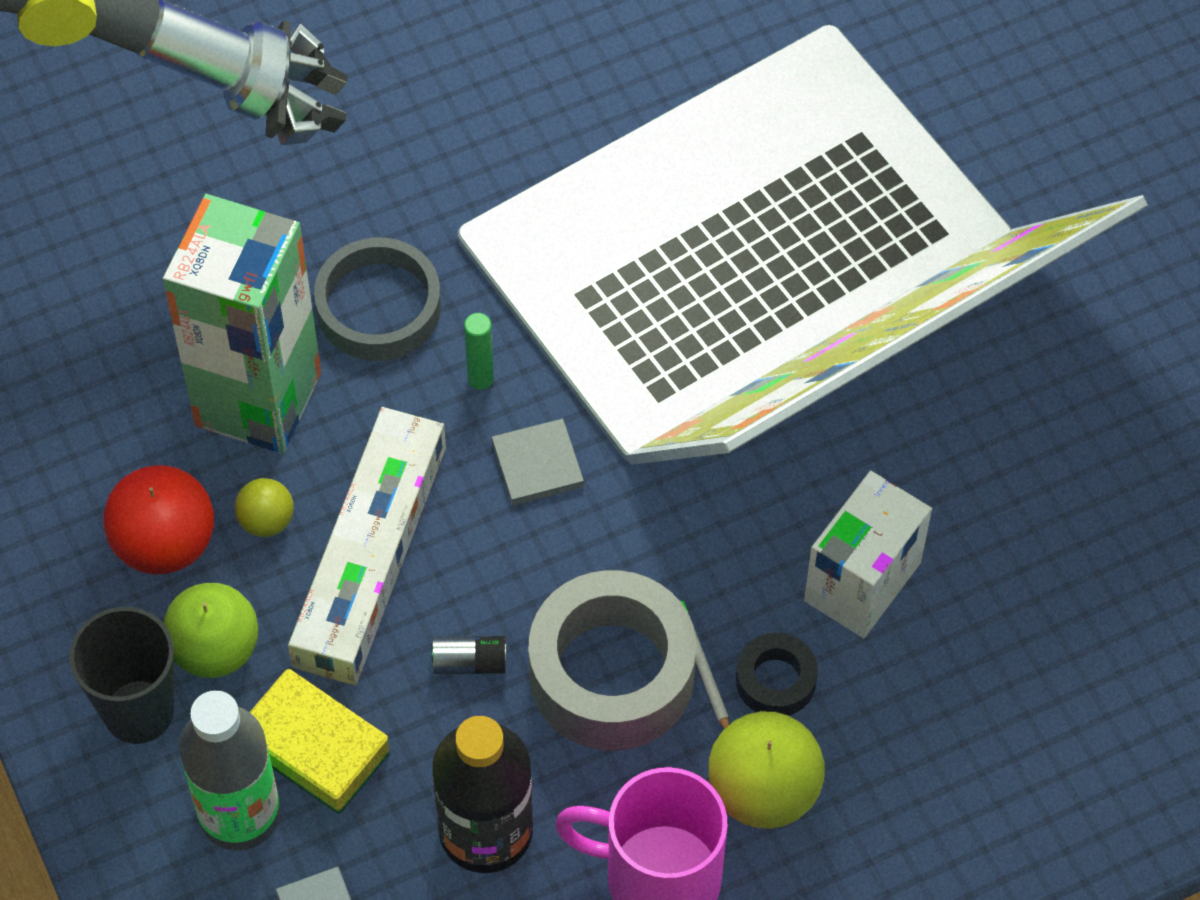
Say the depth of the tile at (537, 462).
Options: 2.3 metres | 4.4 metres | 1.2 metres | 8.7 metres
2.3 metres
Distance of the box at (867, 554) from the lens?
Options: 3.3 metres | 2.1 metres | 5.0 metres
2.1 metres
So how far away from us is the point at (181, 501) in this picture?
Options: 1.1 metres | 4.2 metres | 2.2 metres
2.2 metres
Find the distance between the point at (823, 725) and the camera.
Options: 2.2 metres | 0.6 metres | 4.2 metres | 1.1 metres
2.2 metres
Give me the depth of the point at (1194, 314).
Options: 2.3 metres | 10.0 metres | 4.8 metres | 20.7 metres
2.3 metres
I need the actual distance from the box at (867, 554) to the tile at (537, 462), not the on-screen one.
Options: 0.6 metres | 1.0 metres | 0.4 metres | 0.3 metres
0.3 metres
Between the point at (181, 501) and the point at (417, 152), how far is it?
Options: 0.4 metres | 1.2 metres | 0.7 metres
0.4 metres
Could you figure out which of the point at (454, 837) and the point at (417, 152) is farther away?
Options: the point at (417, 152) | the point at (454, 837)
the point at (417, 152)
